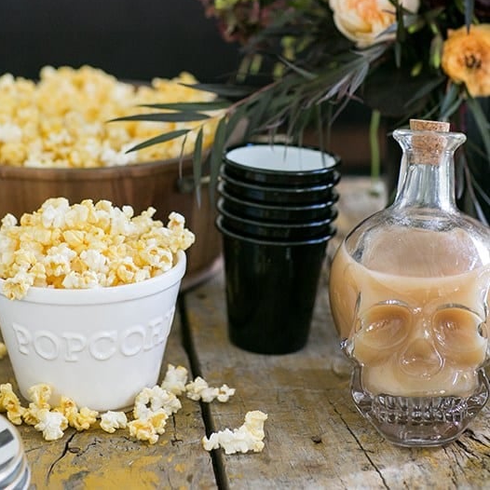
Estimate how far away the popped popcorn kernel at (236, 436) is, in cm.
111.3
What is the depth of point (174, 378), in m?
1.193
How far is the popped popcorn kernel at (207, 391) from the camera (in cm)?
118.2
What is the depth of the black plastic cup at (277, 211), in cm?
125.3
